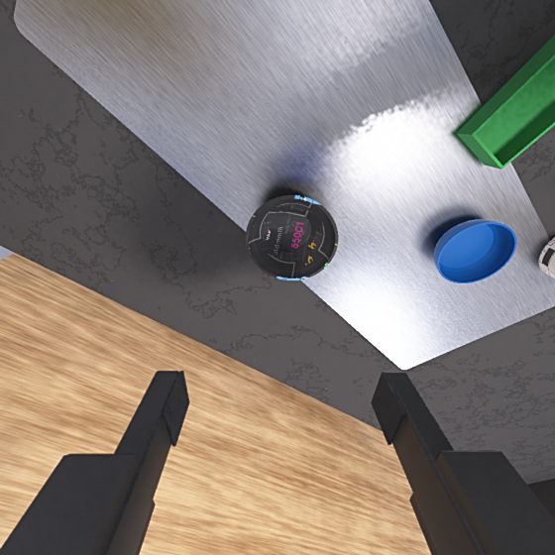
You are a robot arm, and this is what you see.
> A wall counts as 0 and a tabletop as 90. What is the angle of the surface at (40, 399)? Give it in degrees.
0
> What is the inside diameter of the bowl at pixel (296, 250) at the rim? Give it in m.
0.09
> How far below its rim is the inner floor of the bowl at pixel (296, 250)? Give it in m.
0.03
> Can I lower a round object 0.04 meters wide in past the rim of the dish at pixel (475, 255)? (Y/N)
Y
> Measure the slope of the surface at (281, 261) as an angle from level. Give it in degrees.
51
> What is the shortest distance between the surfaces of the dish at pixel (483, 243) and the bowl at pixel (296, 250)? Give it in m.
0.11
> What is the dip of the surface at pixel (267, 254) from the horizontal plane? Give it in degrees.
53
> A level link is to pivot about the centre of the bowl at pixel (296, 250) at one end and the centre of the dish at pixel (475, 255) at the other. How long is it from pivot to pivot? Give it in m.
0.19
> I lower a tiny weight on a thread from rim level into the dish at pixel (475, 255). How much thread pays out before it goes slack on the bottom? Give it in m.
0.02
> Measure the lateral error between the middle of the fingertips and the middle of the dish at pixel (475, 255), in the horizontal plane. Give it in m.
0.19
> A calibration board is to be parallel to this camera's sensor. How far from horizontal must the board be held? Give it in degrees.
34
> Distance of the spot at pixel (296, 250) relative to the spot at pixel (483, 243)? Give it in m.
0.21
